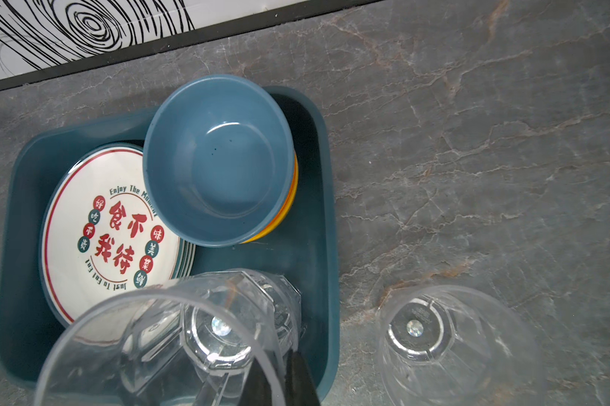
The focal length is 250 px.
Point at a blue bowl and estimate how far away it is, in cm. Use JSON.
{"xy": [218, 154], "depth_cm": 22.2}
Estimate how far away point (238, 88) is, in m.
0.183
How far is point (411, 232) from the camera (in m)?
0.239
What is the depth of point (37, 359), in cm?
27.1
